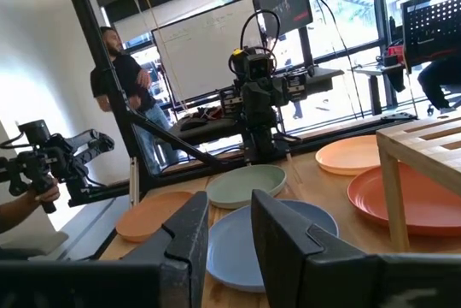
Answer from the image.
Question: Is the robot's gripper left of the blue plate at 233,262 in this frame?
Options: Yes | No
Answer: Yes

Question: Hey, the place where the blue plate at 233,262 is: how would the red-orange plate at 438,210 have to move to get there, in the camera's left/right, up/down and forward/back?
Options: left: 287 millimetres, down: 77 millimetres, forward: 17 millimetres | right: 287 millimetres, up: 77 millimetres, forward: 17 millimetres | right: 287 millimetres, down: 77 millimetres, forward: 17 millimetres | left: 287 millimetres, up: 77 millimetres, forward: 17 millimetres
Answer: left: 287 millimetres, down: 77 millimetres, forward: 17 millimetres

